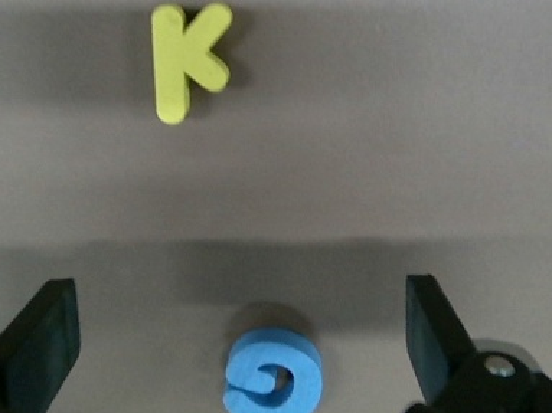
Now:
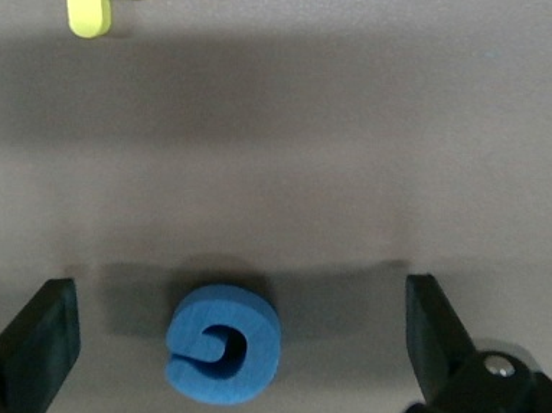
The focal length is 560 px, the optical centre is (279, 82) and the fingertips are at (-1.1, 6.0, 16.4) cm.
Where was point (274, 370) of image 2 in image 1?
[316, 402]
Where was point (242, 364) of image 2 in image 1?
[290, 396]
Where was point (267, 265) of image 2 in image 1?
[312, 312]
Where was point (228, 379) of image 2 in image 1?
[277, 408]
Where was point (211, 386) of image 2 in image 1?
out of view
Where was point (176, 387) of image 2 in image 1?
out of view
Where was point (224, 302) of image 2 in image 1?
[277, 344]
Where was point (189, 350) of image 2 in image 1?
[245, 383]
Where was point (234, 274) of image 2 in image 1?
[285, 319]
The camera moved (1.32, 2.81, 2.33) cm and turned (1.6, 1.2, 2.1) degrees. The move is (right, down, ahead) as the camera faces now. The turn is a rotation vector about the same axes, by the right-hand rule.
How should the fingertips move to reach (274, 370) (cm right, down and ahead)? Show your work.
Same point in image 1: (316, 402)
Lens distortion: small
Without the rotation = (316, 402) rotated by (-1.6, -1.2, -2.1) degrees = (317, 421)
Parallax in y = 421 - 370 = 51 px
Pixels from centre = 421 - 82 = 339 px
Depth = (focal length * move down - pixels from centre * move ahead) / parallax = (560 * 2.81 - 339 * 2.33) / 51 = (1573.6 - 789.87) / 51 = 783.73 / 51 = 15.4 cm
Right of the camera = (x - centre x) * depth / focal length = (274 - 279) * 15.4 / 560 = -0.1 cm
Down from the camera = (y - centre y) * depth / focal length = (370 - 82) * 15.4 / 560 = 7.9 cm
Offset = (right, down, depth) - fingertips = (-0.1, 7.9, 15.4) - (-1.1, 6.0, 16.4) = (1.0, 1.9, -1.0) cm
Between the fingers? no
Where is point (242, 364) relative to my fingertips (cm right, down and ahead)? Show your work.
Same point in image 1: (290, 396)
Lens distortion: small
Without the rotation = (290, 396) rotated by (-1.6, -1.2, -2.1) degrees = (290, 416)
Parallax in y = 416 - 364 = 52 px
Pixels from centre = 416 - 82 = 334 px
Depth = (focal length * move down - pixels from centre * move ahead) / parallax = (560 * 2.81 - 334 * 2.33) / 52 = (1573.6 - 778.22) / 52 = 795.38 / 52 = 15.3 cm
Right of the camera = (x - centre x) * depth / focal length = (242 - 279) * 15.3 / 560 = -1.0 cm
Down from the camera = (y - centre y) * depth / focal length = (364 - 82) * 15.3 / 560 = 7.7 cm
Offset = (right, down, depth) - fingertips = (-1.0, 7.7, 15.3) - (-1.1, 6.0, 16.4) = (0.1, 1.7, -1.1) cm
Between the fingers? maybe
